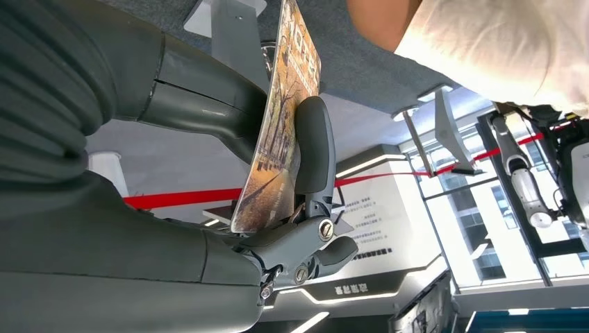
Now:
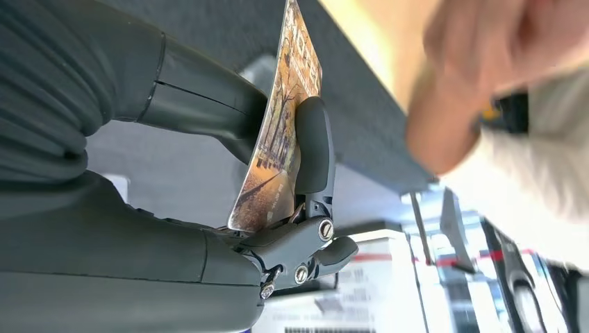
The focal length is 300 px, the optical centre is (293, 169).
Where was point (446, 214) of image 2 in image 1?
[441, 123]
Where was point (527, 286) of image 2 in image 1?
[524, 167]
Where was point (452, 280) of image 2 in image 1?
[454, 185]
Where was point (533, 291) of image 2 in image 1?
[530, 170]
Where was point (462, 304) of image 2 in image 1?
[468, 209]
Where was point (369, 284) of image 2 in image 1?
[377, 206]
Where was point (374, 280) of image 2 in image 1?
[381, 203]
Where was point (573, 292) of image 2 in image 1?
[566, 160]
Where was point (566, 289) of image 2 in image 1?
[559, 160]
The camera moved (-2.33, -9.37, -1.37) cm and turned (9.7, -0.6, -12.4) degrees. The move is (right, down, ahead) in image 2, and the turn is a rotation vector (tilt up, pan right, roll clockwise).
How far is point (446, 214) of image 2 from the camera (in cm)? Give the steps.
Match in image 1: (441, 123)
Lens distortion: small
Without the rotation = (441, 123) rotated by (-9.7, 0.6, 12.4) degrees = (446, 207)
Parallax in y = 207 - 214 = -7 px, too small to triangulate
Estimated depth ≈ 341.0 cm
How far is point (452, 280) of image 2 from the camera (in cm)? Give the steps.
Match in image 1: (454, 185)
Lens distortion: small
Without the rotation = (454, 185) rotated by (-9.7, 0.6, 12.4) degrees = (451, 273)
Parallax in y = 273 - 280 = -7 px, too small to triangulate
Estimated depth ≈ 526.0 cm
